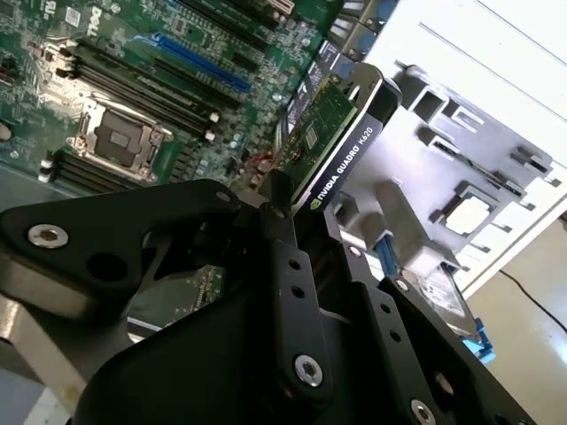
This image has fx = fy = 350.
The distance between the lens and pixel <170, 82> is 35 centimeters.
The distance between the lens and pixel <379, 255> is 42 centimeters.
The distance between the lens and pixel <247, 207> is 12 centimeters.
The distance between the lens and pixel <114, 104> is 36 centimeters.
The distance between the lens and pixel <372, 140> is 13 centimeters.
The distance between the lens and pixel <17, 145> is 38 centimeters.
